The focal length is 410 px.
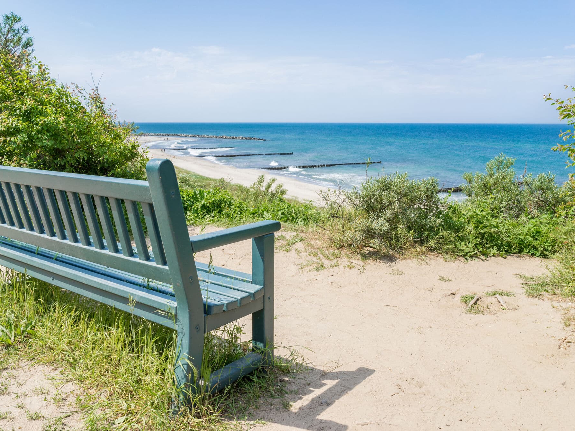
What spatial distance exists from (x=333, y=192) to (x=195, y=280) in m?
4.59

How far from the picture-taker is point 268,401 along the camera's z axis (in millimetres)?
2564

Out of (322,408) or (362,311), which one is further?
(362,311)

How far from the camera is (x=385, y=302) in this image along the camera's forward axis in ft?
14.8

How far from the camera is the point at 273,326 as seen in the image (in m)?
2.75

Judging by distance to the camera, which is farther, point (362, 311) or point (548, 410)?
point (362, 311)

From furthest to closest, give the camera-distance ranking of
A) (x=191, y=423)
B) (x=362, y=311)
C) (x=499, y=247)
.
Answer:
(x=499, y=247) → (x=362, y=311) → (x=191, y=423)

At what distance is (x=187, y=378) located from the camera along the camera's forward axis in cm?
221

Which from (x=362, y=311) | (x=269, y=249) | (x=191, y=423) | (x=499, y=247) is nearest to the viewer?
(x=191, y=423)

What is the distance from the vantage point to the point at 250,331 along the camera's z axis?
3.70 metres

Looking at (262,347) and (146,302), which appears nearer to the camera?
(146,302)

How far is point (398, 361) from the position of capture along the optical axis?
3.22 meters

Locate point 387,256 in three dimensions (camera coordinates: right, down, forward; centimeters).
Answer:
(140, 57, 566)

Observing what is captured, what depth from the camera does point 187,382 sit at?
7.25 ft

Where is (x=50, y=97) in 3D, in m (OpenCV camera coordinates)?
(-3.74, -1.86, 6.45)

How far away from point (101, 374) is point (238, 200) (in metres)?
6.10

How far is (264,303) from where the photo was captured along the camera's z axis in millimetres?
2677

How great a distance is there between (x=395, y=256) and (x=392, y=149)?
191 ft

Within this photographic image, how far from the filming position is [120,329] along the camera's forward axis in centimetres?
268

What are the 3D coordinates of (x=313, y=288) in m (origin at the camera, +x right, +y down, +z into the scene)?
(0.31, 0.87, 4.84)

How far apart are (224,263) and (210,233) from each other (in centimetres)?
347

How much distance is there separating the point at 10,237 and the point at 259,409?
2.30 m

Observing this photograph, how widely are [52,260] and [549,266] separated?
18.6 ft
